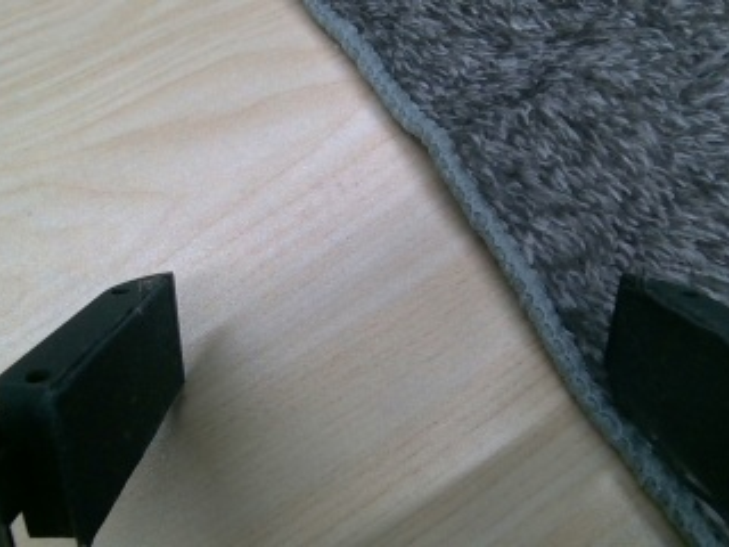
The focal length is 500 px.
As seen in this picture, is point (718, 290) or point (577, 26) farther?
point (577, 26)

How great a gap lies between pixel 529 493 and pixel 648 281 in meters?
0.045

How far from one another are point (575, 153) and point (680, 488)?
2.93 inches

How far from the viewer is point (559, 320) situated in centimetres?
10.6

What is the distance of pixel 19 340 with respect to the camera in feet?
0.343

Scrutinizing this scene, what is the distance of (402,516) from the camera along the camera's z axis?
0.305ft

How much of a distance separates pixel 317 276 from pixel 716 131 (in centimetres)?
10.3

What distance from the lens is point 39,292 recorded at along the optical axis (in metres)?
0.108

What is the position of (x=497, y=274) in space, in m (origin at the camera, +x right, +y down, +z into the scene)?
(0.029, 0.000, 0.110)

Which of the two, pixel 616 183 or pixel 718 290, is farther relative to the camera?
pixel 616 183

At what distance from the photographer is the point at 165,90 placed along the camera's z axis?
5.04 inches

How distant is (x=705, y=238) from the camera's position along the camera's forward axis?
10.3 centimetres

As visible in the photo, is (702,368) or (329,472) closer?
(702,368)

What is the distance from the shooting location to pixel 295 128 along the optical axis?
12.4 centimetres

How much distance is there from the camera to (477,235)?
0.113 m

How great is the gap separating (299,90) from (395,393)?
0.263 feet

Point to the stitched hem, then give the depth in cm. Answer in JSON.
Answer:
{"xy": [504, 256], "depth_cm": 11.1}

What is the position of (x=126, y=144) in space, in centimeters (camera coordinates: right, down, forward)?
(-6.0, -3.2, 12.2)
